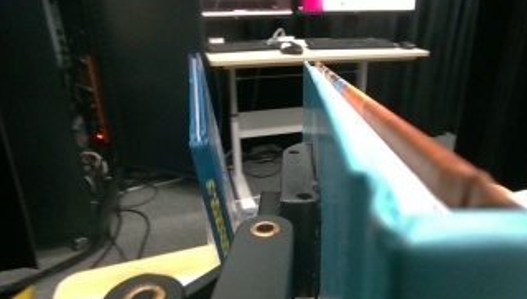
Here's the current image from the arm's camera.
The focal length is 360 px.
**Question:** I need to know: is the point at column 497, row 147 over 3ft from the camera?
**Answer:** yep

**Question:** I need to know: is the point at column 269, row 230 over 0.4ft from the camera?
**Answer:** nope

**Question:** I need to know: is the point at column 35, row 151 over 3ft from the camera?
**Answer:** yep

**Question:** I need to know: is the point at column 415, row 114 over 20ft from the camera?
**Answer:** nope

